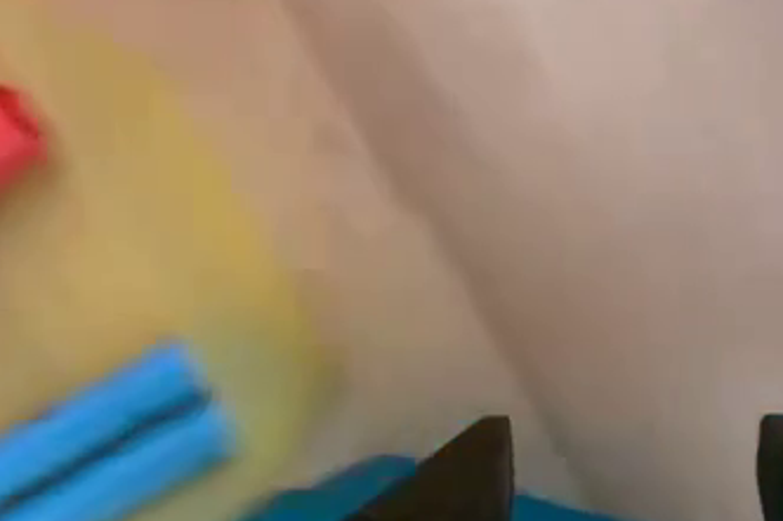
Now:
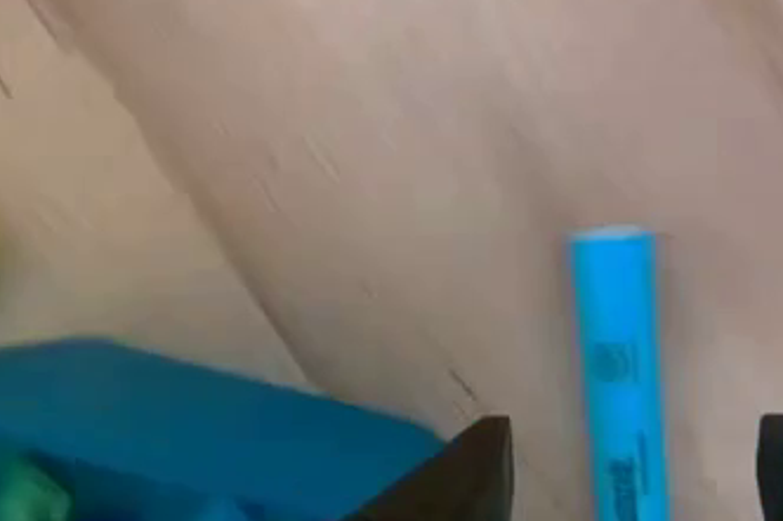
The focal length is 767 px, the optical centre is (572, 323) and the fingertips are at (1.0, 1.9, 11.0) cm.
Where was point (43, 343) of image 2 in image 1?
[363, 462]
